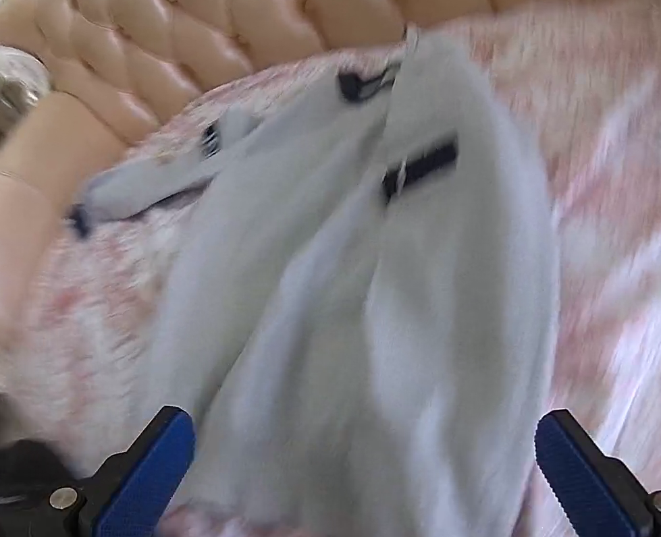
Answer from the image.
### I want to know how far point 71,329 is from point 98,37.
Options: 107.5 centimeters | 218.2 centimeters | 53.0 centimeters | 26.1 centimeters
53.0 centimeters

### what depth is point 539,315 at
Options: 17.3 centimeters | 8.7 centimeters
17.3 centimeters

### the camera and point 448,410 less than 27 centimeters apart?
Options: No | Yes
Yes

